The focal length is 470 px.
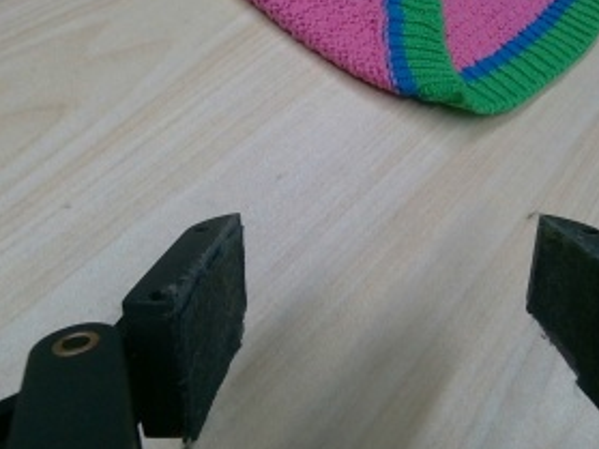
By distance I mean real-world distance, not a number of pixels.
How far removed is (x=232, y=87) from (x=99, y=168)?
0.050 m

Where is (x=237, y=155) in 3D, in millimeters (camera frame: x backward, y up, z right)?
(-148, 22, -19)

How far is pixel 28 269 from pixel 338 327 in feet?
0.273

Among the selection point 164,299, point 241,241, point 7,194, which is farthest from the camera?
point 7,194

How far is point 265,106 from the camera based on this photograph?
157mm

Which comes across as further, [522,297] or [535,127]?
[535,127]

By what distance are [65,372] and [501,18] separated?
0.626ft

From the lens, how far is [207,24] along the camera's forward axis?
173 mm

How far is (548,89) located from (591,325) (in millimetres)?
122

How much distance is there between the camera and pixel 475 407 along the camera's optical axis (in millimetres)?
117

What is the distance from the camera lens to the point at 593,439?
0.113 metres

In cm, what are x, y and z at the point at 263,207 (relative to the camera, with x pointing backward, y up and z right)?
(-14.1, 0.5, -1.0)

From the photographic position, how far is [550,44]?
0.173 m

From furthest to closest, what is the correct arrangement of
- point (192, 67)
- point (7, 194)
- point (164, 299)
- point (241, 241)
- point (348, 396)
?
point (192, 67) → point (7, 194) → point (348, 396) → point (241, 241) → point (164, 299)

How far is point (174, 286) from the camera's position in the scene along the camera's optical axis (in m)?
0.071

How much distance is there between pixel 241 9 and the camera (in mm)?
177

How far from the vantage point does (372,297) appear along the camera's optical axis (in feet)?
0.423

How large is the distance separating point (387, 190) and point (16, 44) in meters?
0.134

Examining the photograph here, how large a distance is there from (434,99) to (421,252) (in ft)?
0.180

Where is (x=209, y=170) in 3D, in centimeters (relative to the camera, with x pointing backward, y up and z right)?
(-14.6, 1.6, -2.7)

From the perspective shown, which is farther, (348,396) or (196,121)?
(196,121)

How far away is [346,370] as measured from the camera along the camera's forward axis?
0.395 feet
